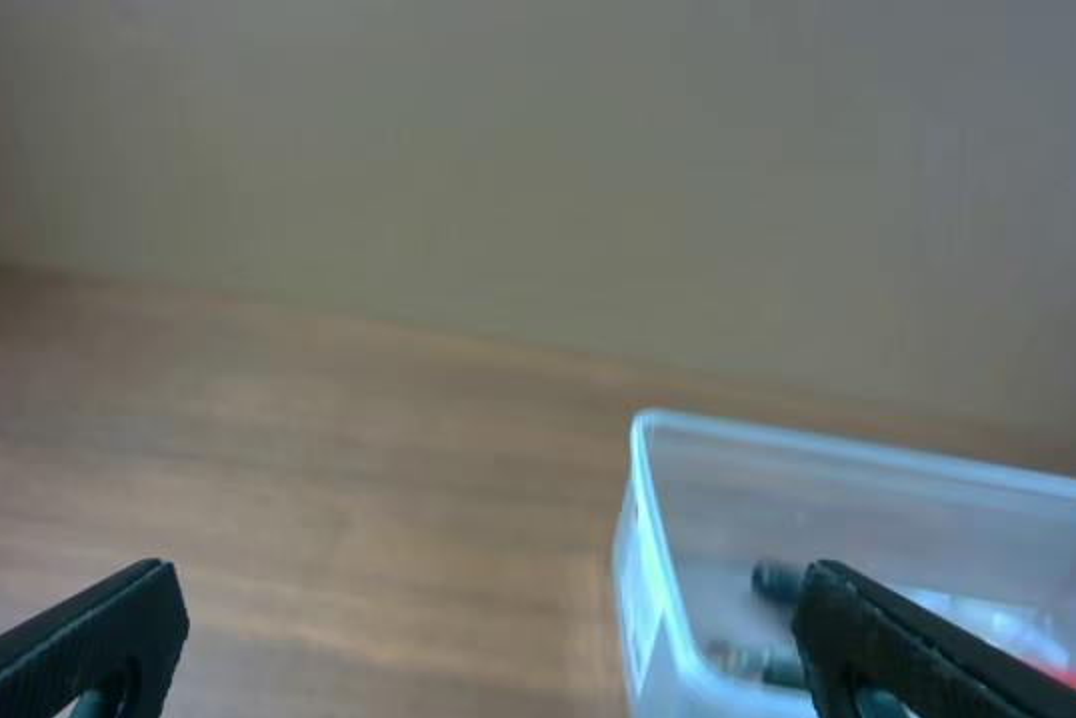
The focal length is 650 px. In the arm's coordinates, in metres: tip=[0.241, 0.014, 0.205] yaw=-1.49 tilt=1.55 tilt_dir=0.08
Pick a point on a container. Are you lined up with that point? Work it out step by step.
Container: at (999, 541)
Spot straight below the gripper: below the image
Error right in the image ~ 0.346 m
Error up in the image ~ 0.236 m
Image right, in the arm's axes = (cos(yaw), sin(yaw)) = (cos(-1.49), sin(-1.49)) = (0.081, -0.997)
Image up, in the arm's axes = (-sin(yaw), cos(yaw)) = (0.997, 0.081)
Move = error right * image right + error up * image up = 0.346 * (0.081, -0.997) + 0.236 * (0.997, 0.081) = (0.263, -0.326) m
New position = tip + move = (0.241, 0.014) + (0.263, -0.326) = (0.504, -0.312) m
Distance to move = sqrt(0.263**2 + (-0.326)**2) = 0.419 m
Lined up (within 0.02 m)? 0.419 >= 0.02, so no
